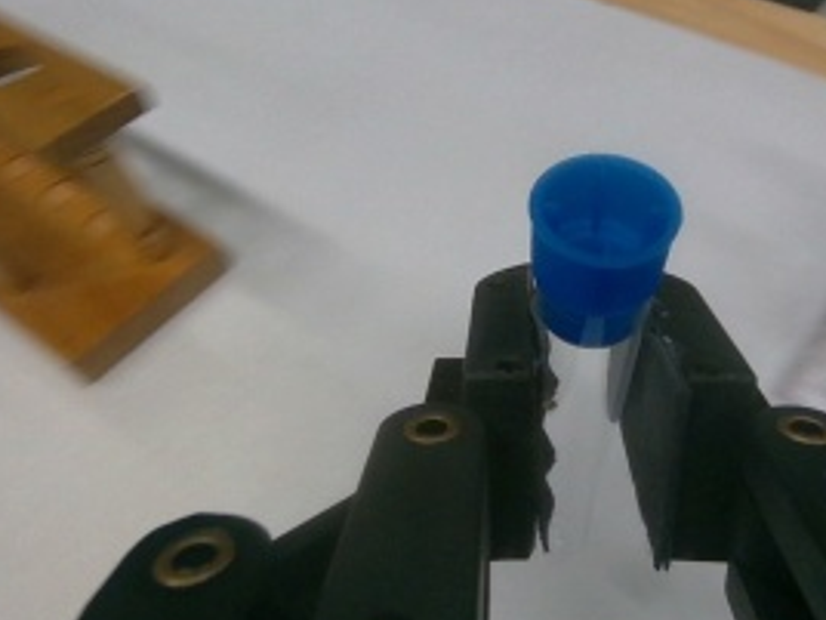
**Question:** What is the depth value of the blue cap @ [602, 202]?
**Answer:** 3 inches

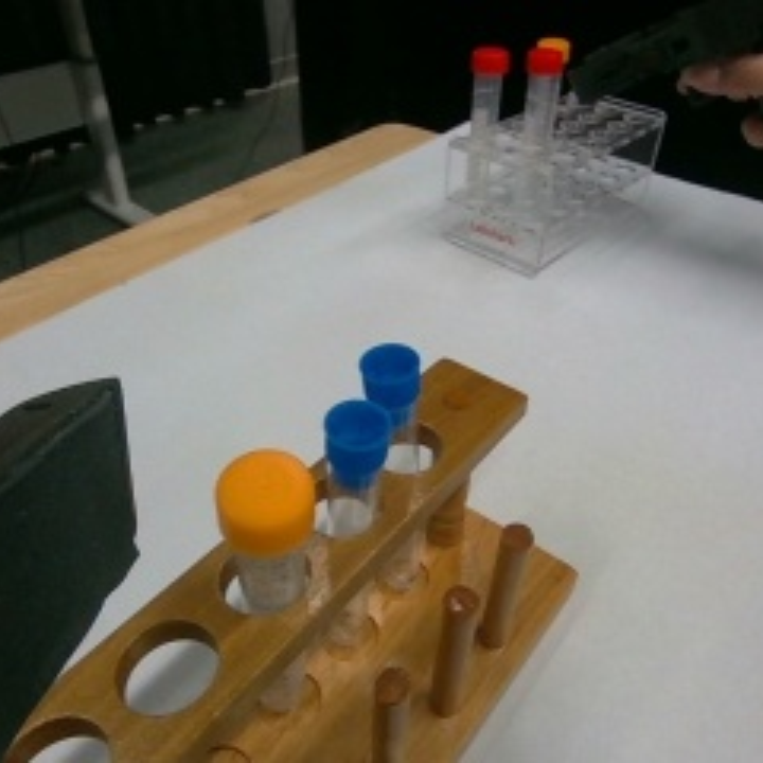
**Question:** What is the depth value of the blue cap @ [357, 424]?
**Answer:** 7 inches

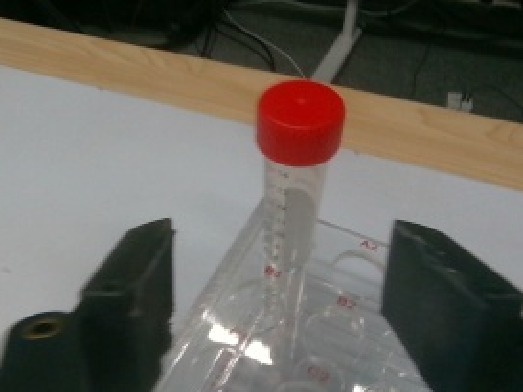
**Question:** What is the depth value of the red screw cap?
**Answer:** 4 inches

